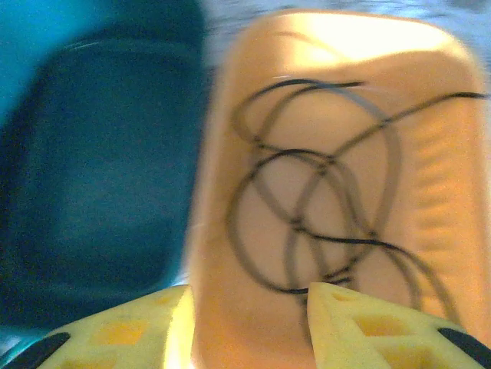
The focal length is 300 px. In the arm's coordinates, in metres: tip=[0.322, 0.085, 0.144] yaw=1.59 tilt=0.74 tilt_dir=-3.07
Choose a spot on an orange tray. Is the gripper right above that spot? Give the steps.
Orange tray: at (453, 154)
Spot straight below the gripper: (258, 286)
Gap right in the picture ≈ 0.132 m
Gap up in the picture ≈ 0.081 m
Picture right, in the arm's axes = (cos(yaw), sin(yaw)) = (cos(1.59), sin(1.59)) = (-0.019, 1.000)
Picture up, in the arm's axes = (-sin(yaw), cos(yaw)) = (-1.000, -0.019)
Move = gap right * picture right + gap up * picture up = 0.132 * (-0.019, 1.000) + 0.081 * (-1.000, -0.019) = (-0.084, 0.130) m
Goal = tip + move = (0.322, 0.085) + (-0.084, 0.130) = (0.238, 0.215) m
Length of the move = sqrt((-0.084)^2 + 0.130^2) = 0.155 m
Lined up (within 0.02 m)? 0.155 >= 0.02, so no
